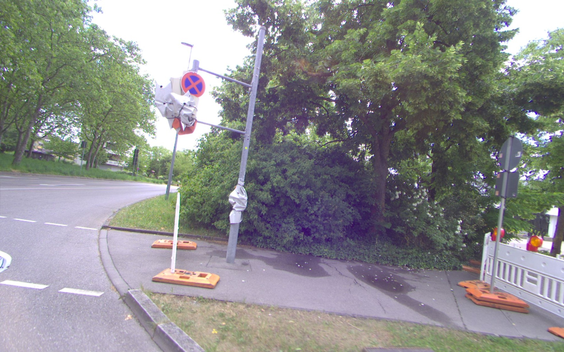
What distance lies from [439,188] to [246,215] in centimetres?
774

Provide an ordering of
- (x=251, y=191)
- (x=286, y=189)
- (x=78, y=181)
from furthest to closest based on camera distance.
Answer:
1. (x=78, y=181)
2. (x=286, y=189)
3. (x=251, y=191)

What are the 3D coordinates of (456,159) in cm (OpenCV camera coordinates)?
(711, -97, 1192)

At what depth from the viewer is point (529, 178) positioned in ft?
53.8

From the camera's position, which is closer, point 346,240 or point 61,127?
point 346,240

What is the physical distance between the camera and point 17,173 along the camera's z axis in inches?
749

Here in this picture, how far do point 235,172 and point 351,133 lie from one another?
650 centimetres

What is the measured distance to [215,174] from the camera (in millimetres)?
7956

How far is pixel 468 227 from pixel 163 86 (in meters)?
9.63

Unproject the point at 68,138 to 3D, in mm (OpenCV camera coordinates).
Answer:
(-38045, -7830, 51469)

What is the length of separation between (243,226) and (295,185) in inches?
65.8

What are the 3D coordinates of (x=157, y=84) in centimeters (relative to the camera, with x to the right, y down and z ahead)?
(-201, -153, 461)

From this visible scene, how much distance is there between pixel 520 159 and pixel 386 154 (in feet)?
14.5

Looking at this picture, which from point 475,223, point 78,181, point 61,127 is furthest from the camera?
point 61,127

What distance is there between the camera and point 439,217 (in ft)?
28.6

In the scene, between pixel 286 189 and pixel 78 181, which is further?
pixel 78 181

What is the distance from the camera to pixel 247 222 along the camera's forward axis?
7235 millimetres

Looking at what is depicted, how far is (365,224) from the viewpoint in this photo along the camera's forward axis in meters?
9.29

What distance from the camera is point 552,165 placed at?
1456 centimetres

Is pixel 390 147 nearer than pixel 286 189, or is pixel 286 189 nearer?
pixel 286 189

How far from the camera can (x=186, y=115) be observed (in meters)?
4.39

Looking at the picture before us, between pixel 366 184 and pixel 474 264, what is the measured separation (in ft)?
15.2

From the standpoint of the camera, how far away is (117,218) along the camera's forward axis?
8.02 metres
